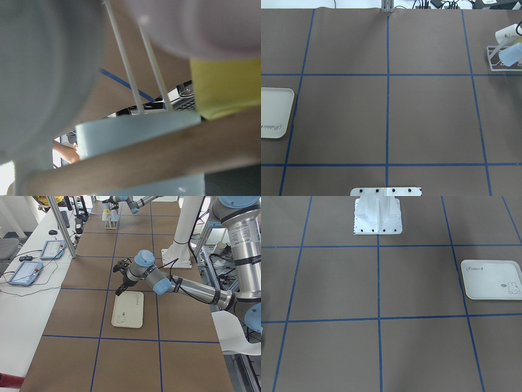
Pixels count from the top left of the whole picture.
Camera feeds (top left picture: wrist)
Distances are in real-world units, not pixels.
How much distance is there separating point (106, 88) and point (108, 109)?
0.095m

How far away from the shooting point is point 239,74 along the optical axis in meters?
0.091

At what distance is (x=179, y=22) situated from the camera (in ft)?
0.313

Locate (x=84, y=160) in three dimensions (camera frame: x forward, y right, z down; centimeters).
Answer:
(8.2, -1.7, 2.3)

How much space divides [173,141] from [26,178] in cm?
6.8

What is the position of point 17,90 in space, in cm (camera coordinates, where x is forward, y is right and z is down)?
(10.3, -5.2, -0.3)

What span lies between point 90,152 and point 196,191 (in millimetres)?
47

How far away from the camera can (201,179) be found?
97mm

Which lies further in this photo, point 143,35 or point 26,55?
point 143,35

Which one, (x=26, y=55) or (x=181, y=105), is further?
(x=181, y=105)

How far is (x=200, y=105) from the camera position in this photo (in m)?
0.104

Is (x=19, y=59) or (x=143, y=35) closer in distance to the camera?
(x=19, y=59)

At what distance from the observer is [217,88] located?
0.096 meters

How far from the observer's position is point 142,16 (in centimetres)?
10.4

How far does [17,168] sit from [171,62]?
287mm

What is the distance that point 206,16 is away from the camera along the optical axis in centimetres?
8.7

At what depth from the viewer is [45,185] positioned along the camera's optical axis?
0.285 ft
